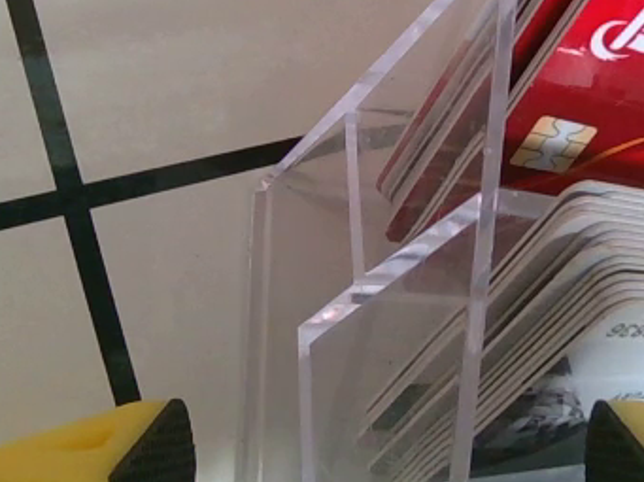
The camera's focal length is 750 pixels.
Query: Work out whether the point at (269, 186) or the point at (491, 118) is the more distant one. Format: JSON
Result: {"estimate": "point at (269, 186)"}
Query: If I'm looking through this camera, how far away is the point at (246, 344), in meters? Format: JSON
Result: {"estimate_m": 0.130}
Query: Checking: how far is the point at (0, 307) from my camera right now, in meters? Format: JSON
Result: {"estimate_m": 0.112}
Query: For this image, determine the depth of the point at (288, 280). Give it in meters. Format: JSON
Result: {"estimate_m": 0.135}
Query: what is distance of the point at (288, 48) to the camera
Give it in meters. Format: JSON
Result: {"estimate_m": 0.140}
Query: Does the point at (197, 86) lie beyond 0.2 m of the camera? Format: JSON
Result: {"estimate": false}
